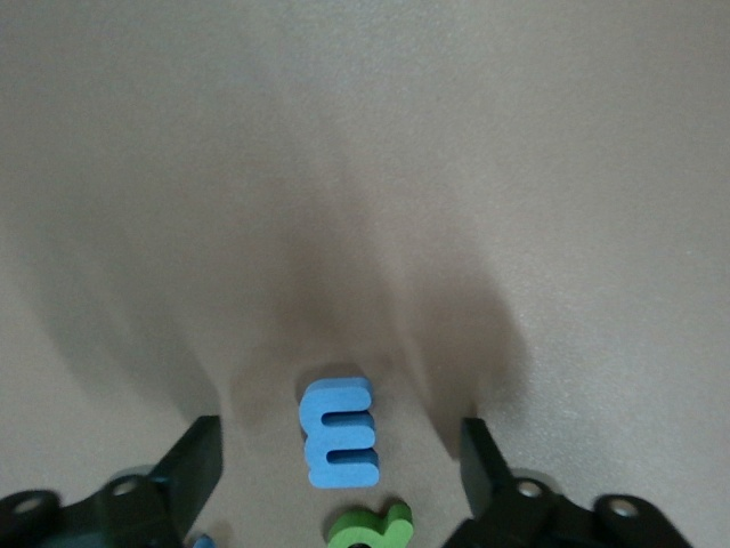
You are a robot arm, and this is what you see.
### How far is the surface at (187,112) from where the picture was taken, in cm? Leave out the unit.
13.2

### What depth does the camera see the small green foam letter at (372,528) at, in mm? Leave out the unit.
152

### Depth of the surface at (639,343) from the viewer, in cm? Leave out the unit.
13.7

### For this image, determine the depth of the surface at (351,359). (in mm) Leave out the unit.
145

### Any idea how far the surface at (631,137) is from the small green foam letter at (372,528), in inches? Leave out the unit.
5.8

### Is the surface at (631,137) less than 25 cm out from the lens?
Yes.

